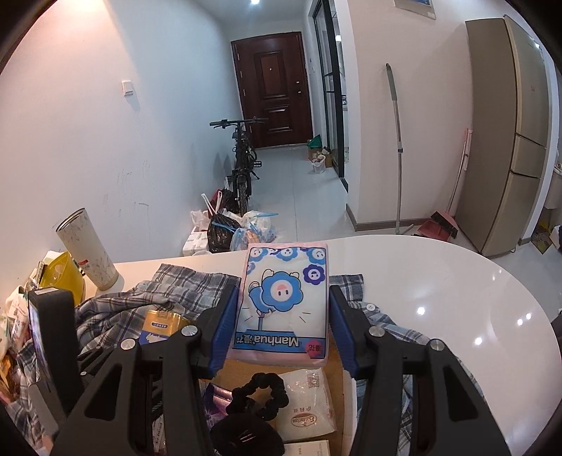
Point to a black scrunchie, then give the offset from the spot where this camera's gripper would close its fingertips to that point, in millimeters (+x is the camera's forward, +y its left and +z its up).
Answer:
[261,393], offset (56, 21, -134)

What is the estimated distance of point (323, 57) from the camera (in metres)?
1.905

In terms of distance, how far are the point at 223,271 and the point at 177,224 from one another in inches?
47.28

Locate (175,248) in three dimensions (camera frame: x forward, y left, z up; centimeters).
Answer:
(133.8, 70.3, -9.9)

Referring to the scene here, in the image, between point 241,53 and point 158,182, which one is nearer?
point 158,182

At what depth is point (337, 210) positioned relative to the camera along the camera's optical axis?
72.49 inches

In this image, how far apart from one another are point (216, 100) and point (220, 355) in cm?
276.3

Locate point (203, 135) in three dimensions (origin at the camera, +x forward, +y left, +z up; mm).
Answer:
(1856, 745, 962)

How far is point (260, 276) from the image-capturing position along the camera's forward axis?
0.116m

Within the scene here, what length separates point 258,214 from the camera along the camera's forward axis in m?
1.576

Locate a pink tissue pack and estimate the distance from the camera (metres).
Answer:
(284, 301), 0.106 metres

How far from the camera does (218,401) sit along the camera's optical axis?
0.164 metres

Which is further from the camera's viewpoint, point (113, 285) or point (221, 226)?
point (221, 226)

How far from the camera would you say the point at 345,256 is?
354 millimetres

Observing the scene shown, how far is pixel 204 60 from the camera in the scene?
170.6cm

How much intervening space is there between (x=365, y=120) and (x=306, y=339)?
1317 millimetres

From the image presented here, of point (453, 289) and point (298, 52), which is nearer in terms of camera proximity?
point (453, 289)

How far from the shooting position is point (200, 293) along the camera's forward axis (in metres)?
0.322

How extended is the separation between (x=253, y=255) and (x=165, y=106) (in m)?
1.605

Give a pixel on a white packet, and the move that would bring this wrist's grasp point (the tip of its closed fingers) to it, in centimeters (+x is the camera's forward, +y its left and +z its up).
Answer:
(309,407), offset (1.8, -2.5, -11.9)

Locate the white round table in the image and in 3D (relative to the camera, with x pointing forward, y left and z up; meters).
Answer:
[438,280], at (0.275, -0.257, -0.075)
